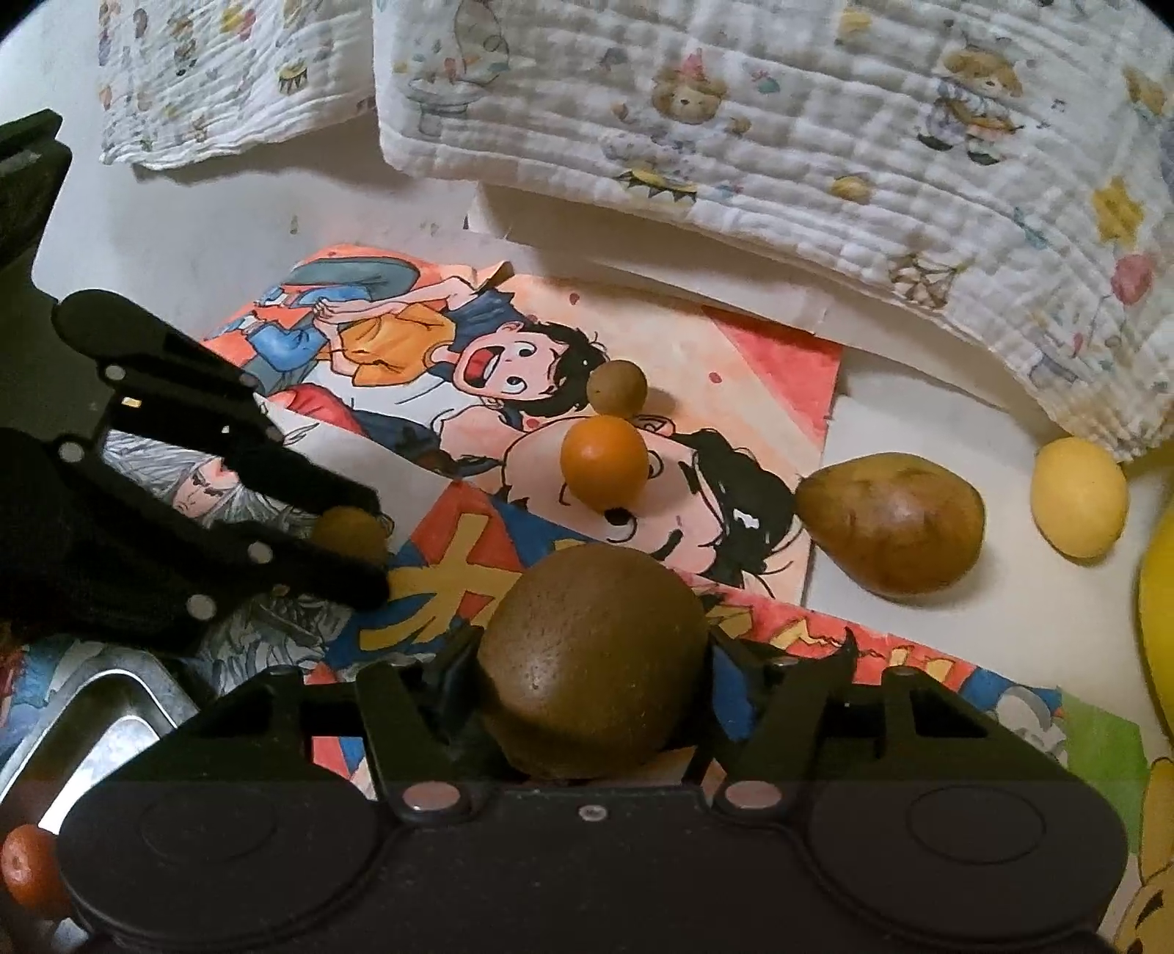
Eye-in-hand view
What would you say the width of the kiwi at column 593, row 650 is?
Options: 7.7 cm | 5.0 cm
5.0 cm
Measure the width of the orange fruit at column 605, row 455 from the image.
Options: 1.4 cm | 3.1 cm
3.1 cm
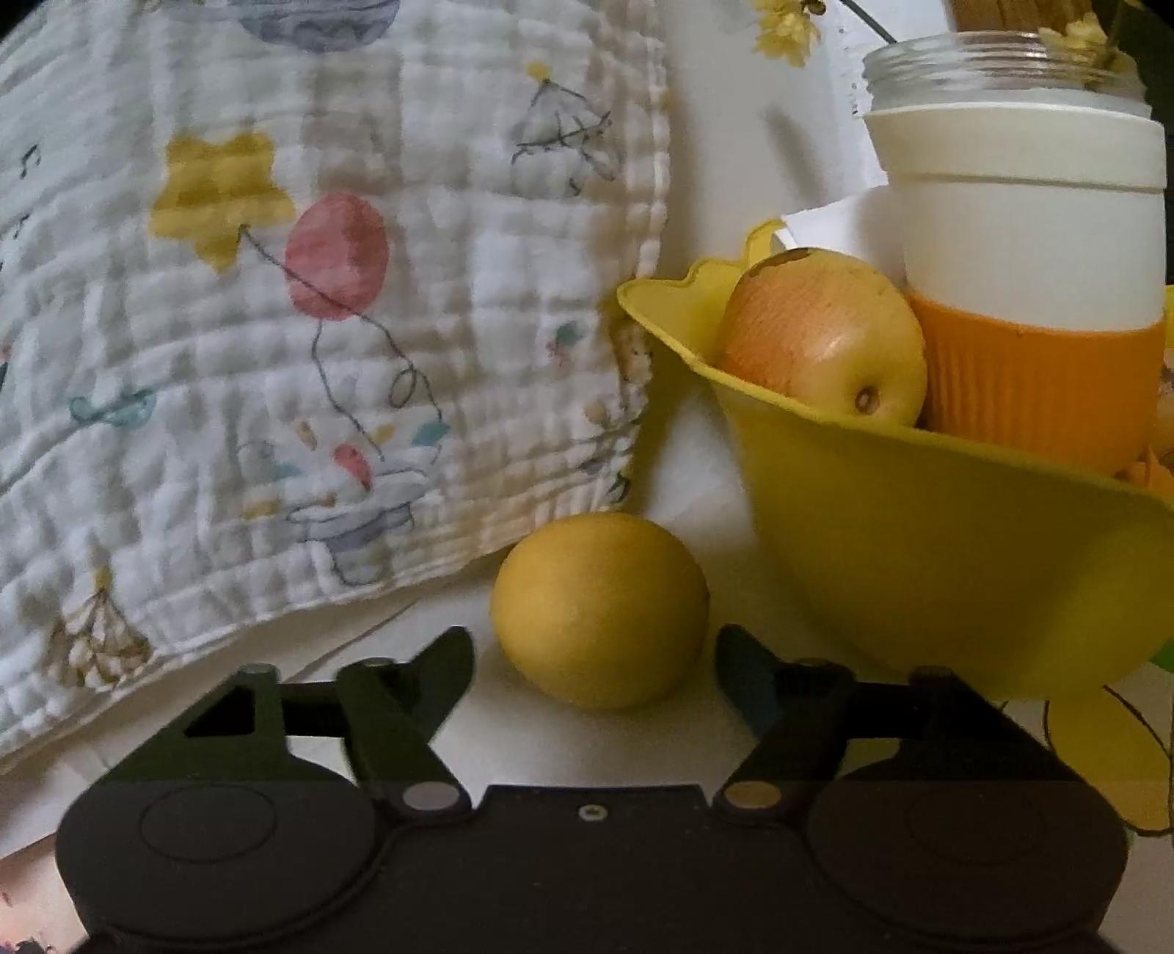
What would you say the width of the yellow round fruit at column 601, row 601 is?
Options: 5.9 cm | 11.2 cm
5.9 cm
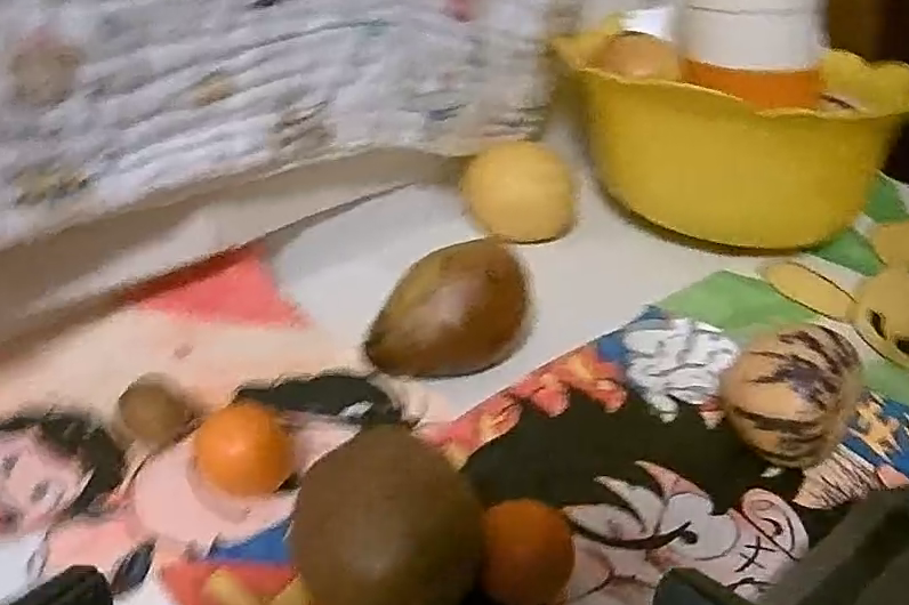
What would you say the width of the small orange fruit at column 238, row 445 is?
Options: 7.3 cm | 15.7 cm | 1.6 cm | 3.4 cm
3.4 cm
